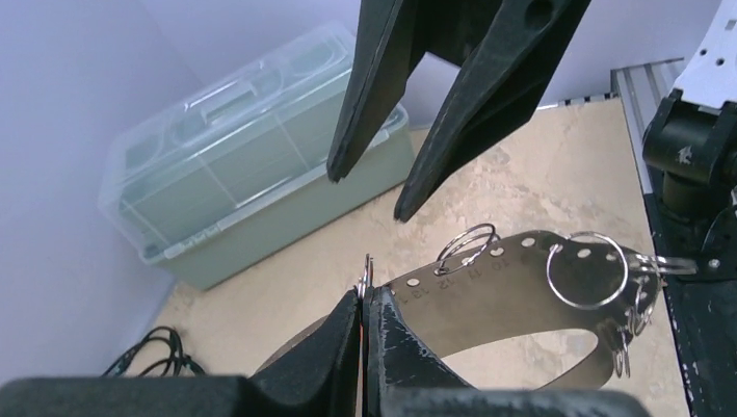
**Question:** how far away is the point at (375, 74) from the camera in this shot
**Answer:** 151mm

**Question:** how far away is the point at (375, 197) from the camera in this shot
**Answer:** 711mm

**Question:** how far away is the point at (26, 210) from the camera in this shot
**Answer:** 608mm

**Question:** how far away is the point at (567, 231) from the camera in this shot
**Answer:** 536mm

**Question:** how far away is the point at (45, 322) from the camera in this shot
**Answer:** 610mm

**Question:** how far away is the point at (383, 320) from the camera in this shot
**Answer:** 112mm

